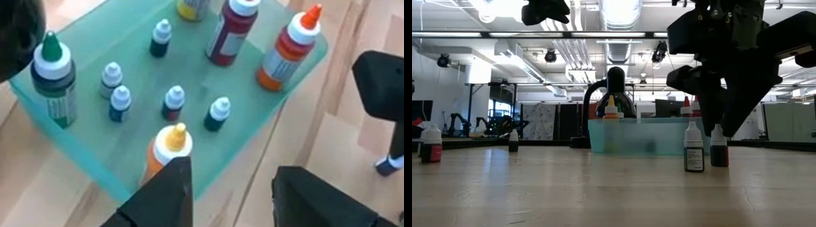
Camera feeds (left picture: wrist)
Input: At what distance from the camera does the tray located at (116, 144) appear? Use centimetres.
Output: 41.1 cm
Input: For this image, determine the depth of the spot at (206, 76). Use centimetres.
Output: 46.7 cm
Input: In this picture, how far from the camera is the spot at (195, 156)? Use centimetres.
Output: 42.4 cm
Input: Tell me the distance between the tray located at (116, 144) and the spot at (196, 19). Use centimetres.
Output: 17.4 cm
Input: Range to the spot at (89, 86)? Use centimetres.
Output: 43.1 cm
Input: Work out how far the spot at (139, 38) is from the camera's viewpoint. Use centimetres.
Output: 47.0 cm
